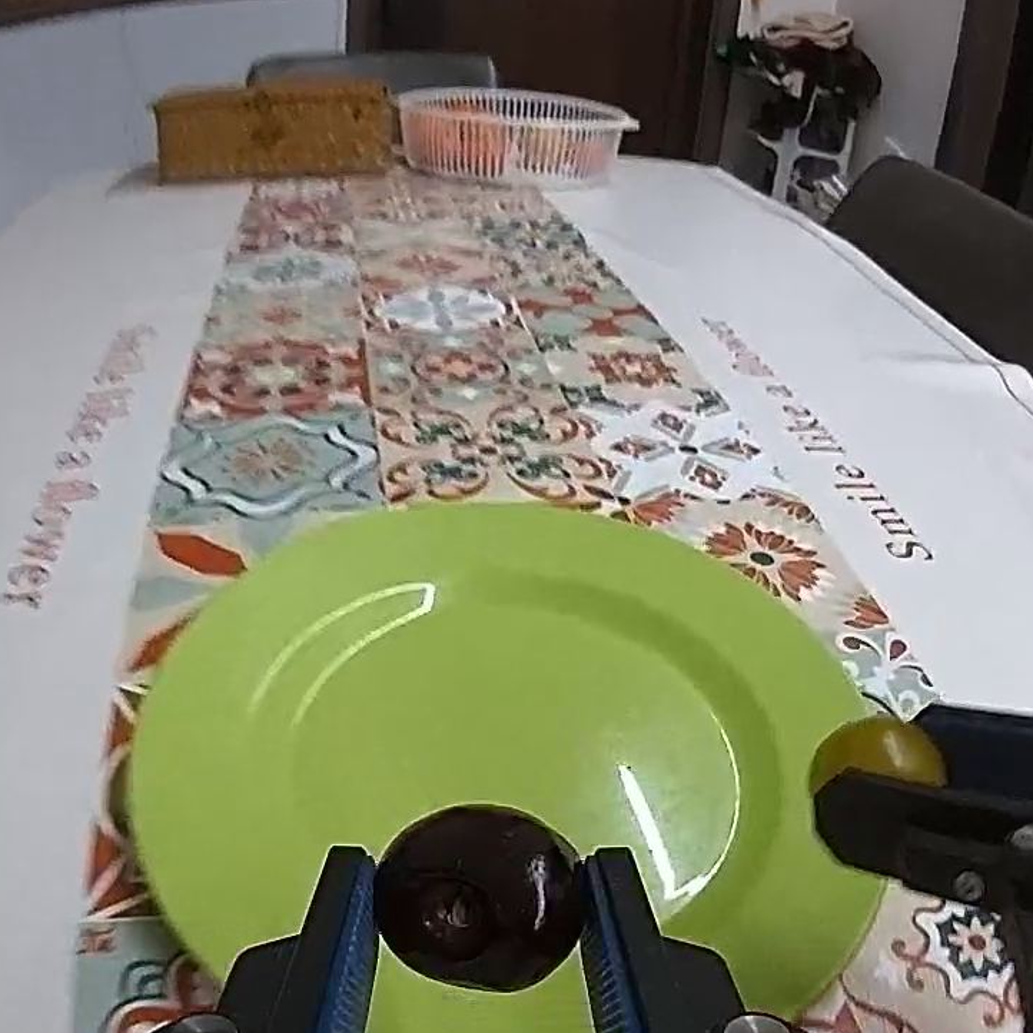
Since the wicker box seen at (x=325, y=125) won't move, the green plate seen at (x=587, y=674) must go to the left in the image to meet it.
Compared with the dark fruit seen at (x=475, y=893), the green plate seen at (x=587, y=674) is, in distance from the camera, farther.
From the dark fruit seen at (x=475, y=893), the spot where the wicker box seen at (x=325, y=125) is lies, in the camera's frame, 15.9 cm to the left, 57.9 cm up and 68.2 cm forward.
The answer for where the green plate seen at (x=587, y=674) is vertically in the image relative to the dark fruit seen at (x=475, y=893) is up.
